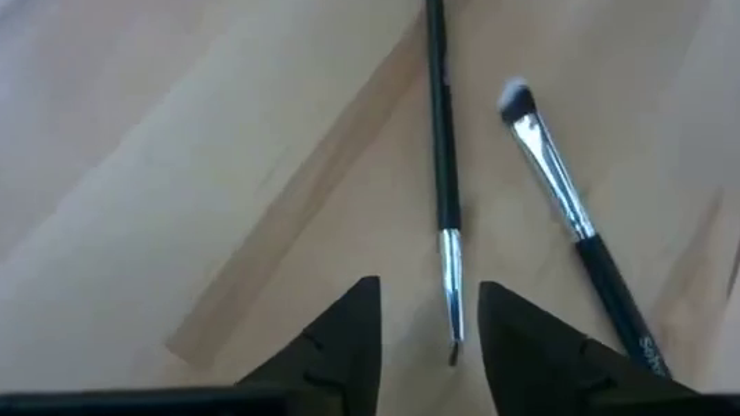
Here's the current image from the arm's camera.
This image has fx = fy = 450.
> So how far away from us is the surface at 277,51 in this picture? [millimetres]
It's roughly 137 mm from the lens.
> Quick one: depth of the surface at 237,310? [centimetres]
Approximately 11.4 cm.
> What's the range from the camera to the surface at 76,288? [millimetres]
The surface at 76,288 sits about 111 mm away.
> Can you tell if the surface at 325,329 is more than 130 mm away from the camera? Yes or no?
no
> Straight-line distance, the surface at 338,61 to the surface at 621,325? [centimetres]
They're about 11.3 cm apart.
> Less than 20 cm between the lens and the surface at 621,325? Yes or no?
yes
